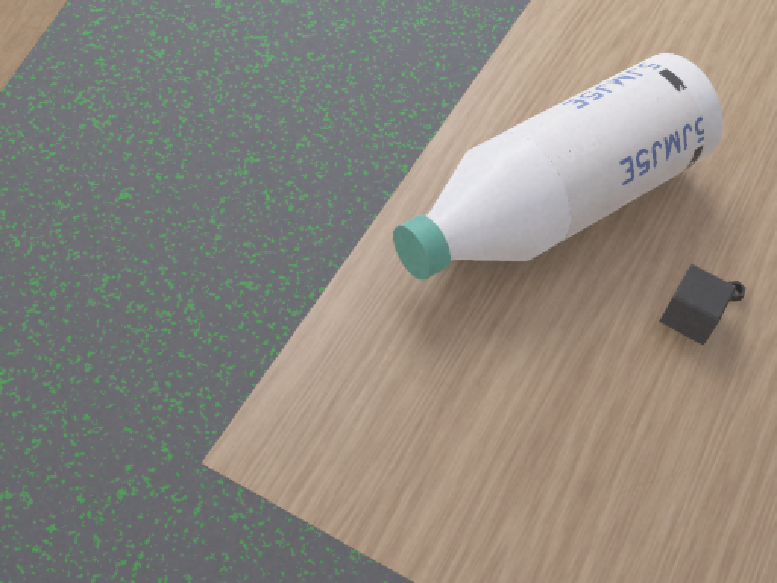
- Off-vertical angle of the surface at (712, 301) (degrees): 90
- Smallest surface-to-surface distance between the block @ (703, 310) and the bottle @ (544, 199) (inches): 1.9
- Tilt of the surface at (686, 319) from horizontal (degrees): 90
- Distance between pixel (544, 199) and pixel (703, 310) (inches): 3.9
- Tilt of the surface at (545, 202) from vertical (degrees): 45
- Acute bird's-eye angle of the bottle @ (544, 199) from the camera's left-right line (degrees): 36
